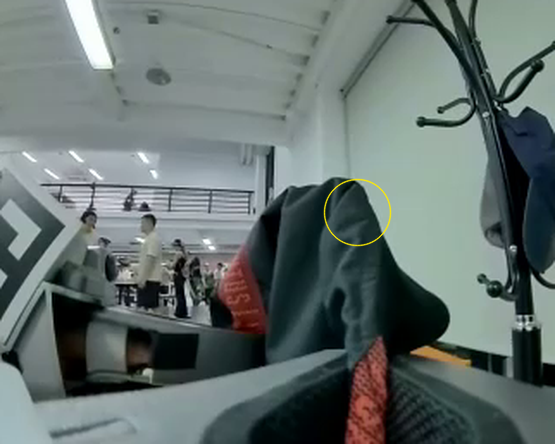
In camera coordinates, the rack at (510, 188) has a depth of 29.7 cm.
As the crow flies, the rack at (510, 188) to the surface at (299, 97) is 248.6 cm.
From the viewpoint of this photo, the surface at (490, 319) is 64.8 cm away.
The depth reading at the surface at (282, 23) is 181.2 cm.
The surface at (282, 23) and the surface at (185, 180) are 295.8 cm apart.
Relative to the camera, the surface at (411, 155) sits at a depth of 115.1 cm.
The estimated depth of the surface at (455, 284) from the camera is 82.5 cm.
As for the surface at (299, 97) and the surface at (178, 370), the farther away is the surface at (299, 97).
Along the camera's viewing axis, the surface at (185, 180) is 425.8 cm out.
